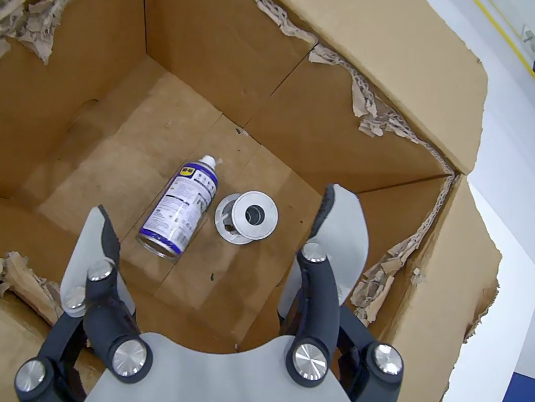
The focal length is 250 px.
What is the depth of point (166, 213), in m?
0.223
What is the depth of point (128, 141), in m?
0.276
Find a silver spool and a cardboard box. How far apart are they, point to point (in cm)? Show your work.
Silver spool: pixel (244, 218), depth ≈ 22.7 cm
Cardboard box: pixel (80, 62), depth ≈ 20.0 cm
Offset in the image plane ≈ 18.8 cm
Depth offset = 22.7 - 20.0 = 2.7 cm
Total distance = sqrt(offset in the image plane^2 + depth offset^2) = sqrt(18.8^2 + 2.7^2) = 19.0 cm
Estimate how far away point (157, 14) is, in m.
0.227
